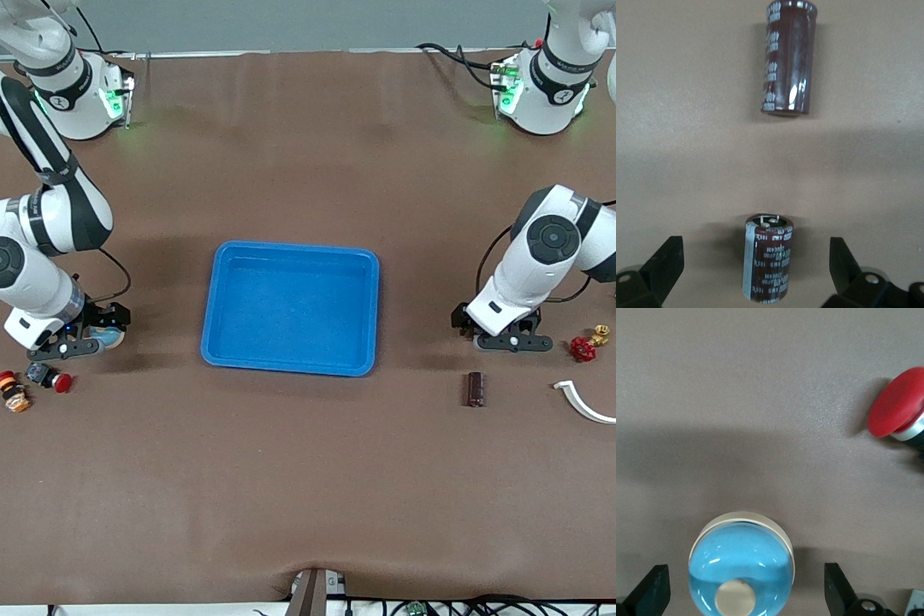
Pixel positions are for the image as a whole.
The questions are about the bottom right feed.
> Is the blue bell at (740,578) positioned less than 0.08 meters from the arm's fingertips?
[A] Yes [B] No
[A] Yes
